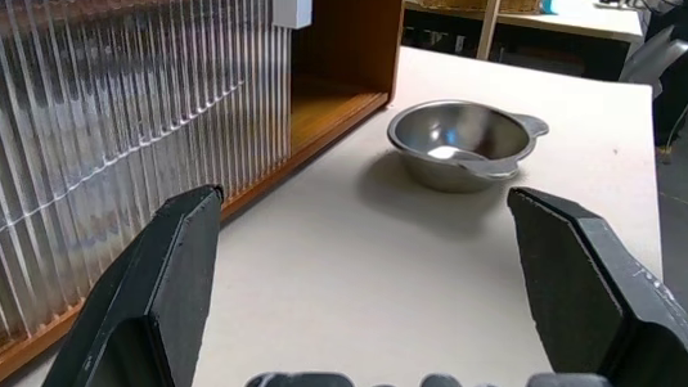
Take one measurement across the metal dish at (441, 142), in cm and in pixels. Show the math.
True size ≈ 10.5 cm
Endpoints: (389, 131), (517, 160)
Size in the image = sqrt((517 - 389)^2 + (160 - 131)^2) = 131 px
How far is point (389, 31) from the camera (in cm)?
54.1
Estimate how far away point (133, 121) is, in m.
0.272
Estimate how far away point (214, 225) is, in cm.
10.4
